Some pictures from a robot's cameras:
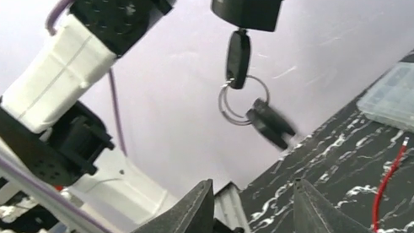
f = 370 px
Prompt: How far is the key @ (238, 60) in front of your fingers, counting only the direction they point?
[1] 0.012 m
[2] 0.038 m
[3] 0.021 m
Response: 2

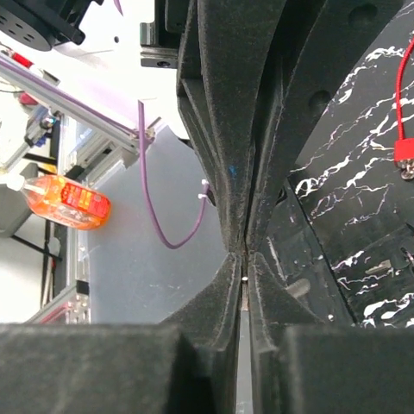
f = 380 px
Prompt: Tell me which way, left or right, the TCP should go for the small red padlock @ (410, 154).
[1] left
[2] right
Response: 2

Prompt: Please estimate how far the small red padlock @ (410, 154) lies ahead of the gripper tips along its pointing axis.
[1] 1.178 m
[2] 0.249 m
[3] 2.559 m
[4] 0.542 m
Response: 2

